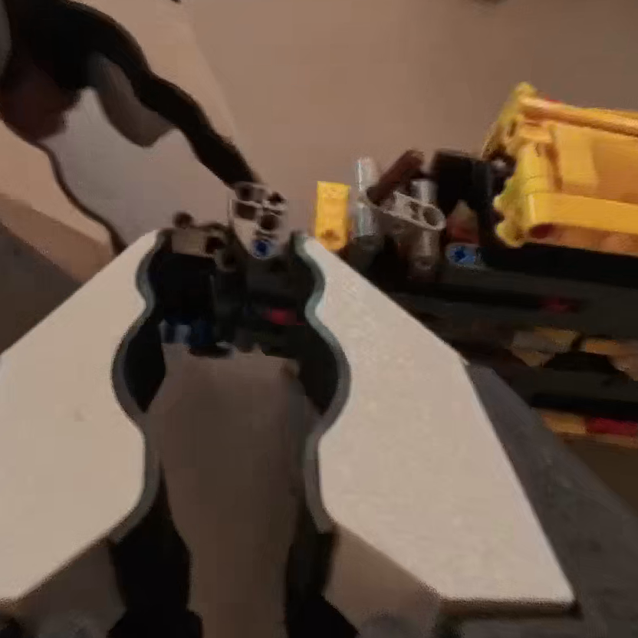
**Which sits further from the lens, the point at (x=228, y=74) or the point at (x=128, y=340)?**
point at (x=228, y=74)

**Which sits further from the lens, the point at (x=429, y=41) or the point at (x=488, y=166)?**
point at (x=429, y=41)

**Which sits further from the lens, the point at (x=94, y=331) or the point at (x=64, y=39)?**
point at (x=64, y=39)

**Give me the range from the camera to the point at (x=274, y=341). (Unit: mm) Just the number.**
183

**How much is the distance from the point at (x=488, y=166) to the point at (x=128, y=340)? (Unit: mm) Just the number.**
105

